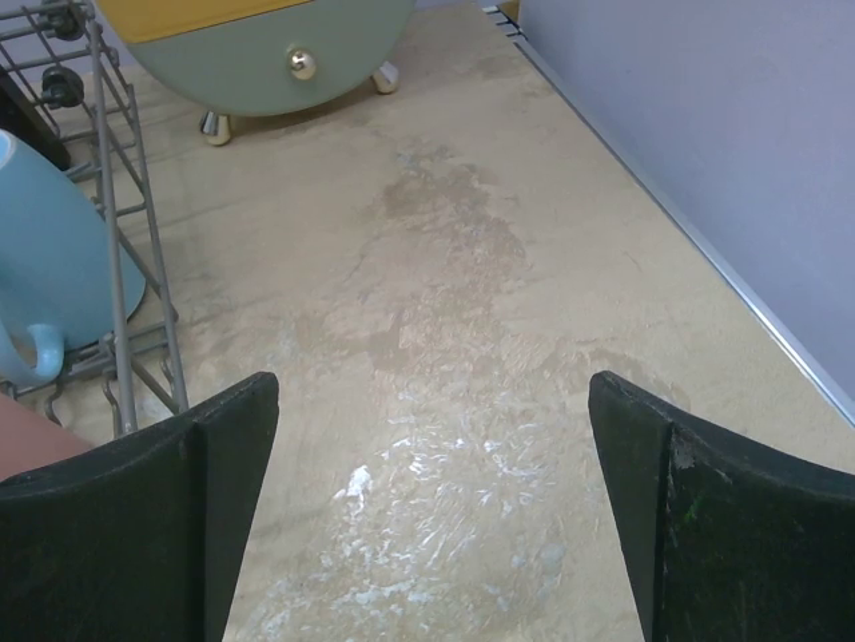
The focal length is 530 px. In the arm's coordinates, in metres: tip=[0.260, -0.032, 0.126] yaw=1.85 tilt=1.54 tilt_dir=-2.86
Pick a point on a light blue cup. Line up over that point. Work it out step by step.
Light blue cup: pixel (47, 256)
Spot straight below the gripper: (448, 520)
Error right in the picture ≈ -0.202 m
Error up in the picture ≈ 0.112 m
Picture right, in the arm's axes = (cos(yaw), sin(yaw)) = (cos(1.85), sin(1.85)) = (-0.276, 0.961)
Picture up, in the arm's axes = (-sin(yaw), cos(yaw)) = (-0.961, -0.276)
Move = error right * picture right + error up * picture up = -0.202 * (-0.276, 0.961) + 0.112 * (-0.961, -0.276) = (-0.052, -0.225) m
Target = tip + move = (0.260, -0.032) + (-0.052, -0.225) = (0.208, -0.257) m
Distance to move = sqrt((-0.052)^2 + (-0.225)^2) = 0.231 m
Already lined up (within 0.02 m)? 0.231 >= 0.02, so no
